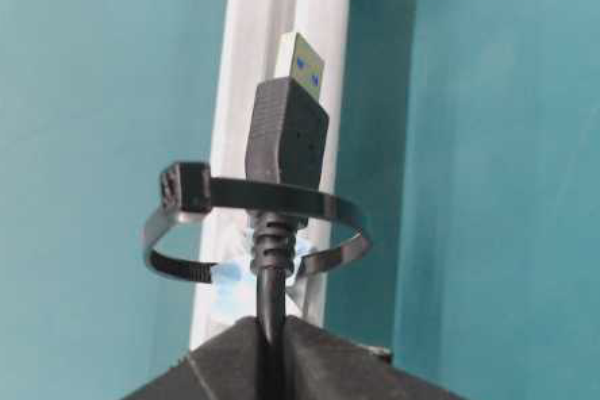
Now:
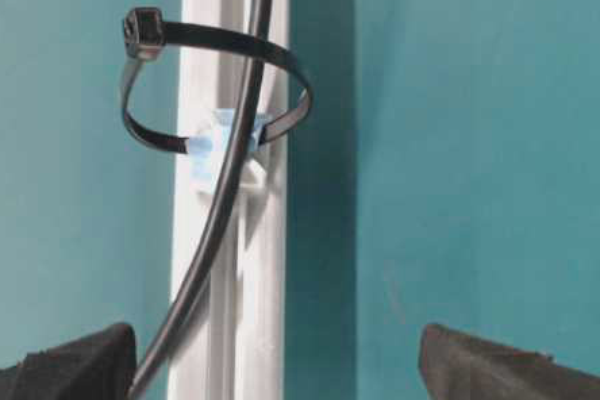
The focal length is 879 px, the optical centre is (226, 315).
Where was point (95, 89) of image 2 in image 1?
[105, 177]
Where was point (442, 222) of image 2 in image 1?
[489, 364]
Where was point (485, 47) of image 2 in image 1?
[549, 166]
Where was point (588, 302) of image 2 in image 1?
out of view
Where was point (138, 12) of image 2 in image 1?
[182, 168]
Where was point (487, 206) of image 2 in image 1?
[540, 349]
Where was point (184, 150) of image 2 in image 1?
[208, 279]
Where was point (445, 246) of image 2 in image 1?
[490, 392]
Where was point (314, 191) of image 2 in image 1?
[346, 316]
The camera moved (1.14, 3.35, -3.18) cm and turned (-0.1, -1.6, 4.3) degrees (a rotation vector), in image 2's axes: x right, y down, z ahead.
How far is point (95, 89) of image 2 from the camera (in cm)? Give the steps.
Same point in image 1: (105, 177)
Lens distortion: small
Without the rotation = (105, 177) rotated by (0.1, 1.6, -4.3) degrees = (120, 184)
Shift in y = 184 - 89 = 95 px
Pixels from centre = 184 - 315 = -131 px
Depth = (focal length * move down - pixels from centre * move ahead) / shift = (879 * 3.35 - (-131) * (-3.18)) / 95 = (2944.65 - 416.58) / 95 = 2528.07 / 95 = 26.6 cm
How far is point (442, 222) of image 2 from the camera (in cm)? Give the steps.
Same point in image 1: (489, 364)
Lens distortion: small
Without the rotation = (489, 364) rotated by (0.1, 1.6, -4.3) degrees = (519, 342)
Shift in y = 342 - 222 = 120 px
Pixels from centre = 342 - 315 = 27 px
Depth = (focal length * move down - pixels from centre * move ahead) / shift = (879 * 3.35 - 27 * (-3.18)) / 120 = (2944.65 - (-85.86)) / 120 = 3030.51 / 120 = 25.3 cm
